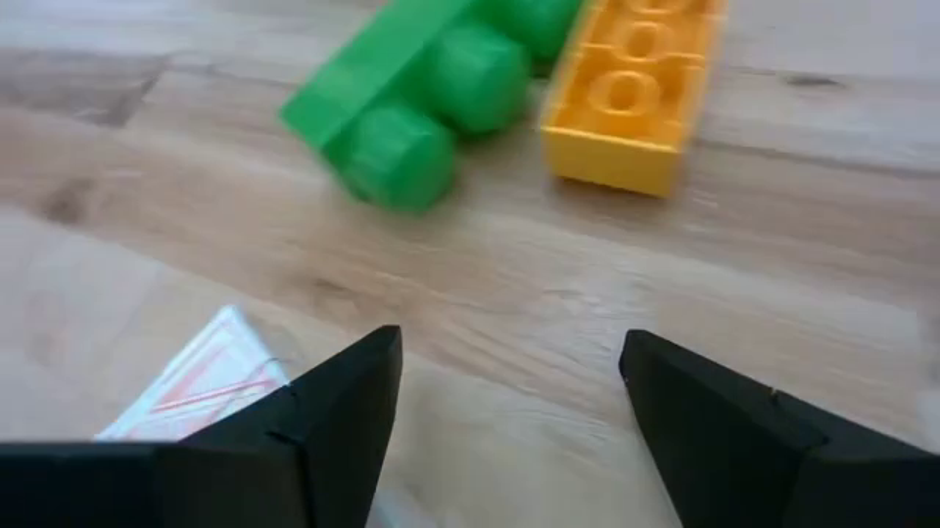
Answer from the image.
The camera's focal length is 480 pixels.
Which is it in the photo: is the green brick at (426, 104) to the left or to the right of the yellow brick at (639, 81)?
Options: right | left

left

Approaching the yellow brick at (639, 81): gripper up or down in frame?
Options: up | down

up

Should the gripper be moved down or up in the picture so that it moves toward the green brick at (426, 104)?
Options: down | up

up

